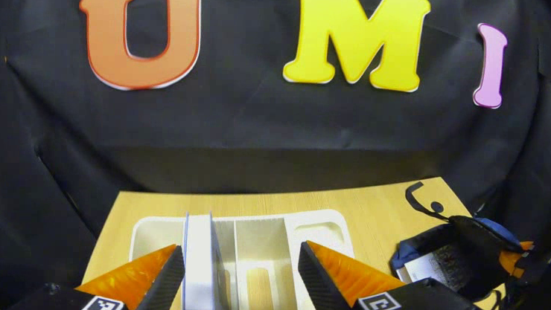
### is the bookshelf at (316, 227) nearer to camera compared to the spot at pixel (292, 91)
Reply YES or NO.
YES

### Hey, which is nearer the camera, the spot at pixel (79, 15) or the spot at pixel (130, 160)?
spot at pixel (79, 15)

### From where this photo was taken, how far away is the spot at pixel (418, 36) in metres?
0.403

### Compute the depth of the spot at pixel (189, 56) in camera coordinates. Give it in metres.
0.388

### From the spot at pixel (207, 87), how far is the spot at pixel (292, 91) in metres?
0.176

